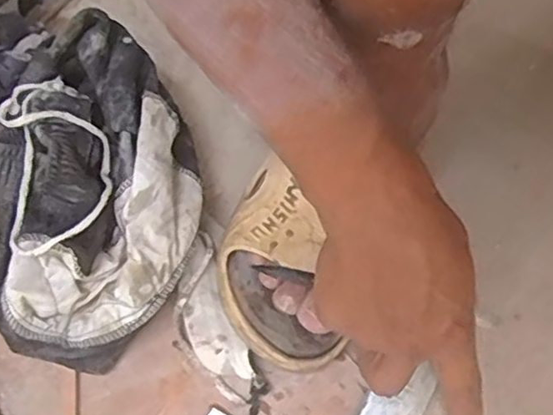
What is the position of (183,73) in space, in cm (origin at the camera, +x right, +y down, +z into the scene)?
(-8.5, -12.0, 59.4)

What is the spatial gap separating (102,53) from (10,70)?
68 mm

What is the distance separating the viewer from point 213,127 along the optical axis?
569mm

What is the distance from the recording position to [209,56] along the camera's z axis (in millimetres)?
326

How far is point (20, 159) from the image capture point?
439 mm

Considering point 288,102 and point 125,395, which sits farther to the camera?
point 125,395

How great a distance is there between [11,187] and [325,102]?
0.756 ft

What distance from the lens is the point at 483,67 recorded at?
2.035 ft

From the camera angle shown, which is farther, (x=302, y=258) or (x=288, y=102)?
(x=302, y=258)

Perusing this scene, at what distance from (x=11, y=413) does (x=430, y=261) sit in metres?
0.286

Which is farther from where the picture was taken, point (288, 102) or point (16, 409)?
point (16, 409)

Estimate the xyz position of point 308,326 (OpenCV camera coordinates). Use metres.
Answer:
(0.020, 0.079, 0.443)

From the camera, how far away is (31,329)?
403 millimetres

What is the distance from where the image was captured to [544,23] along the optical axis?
703mm

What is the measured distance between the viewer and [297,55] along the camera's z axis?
0.322 metres

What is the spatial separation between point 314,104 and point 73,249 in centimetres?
18.0

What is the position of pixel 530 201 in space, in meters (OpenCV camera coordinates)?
(0.198, -0.004, 0.560)

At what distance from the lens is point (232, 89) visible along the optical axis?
33.1cm

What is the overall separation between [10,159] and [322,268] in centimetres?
22.3

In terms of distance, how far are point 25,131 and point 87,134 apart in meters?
0.043

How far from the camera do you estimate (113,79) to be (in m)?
0.450
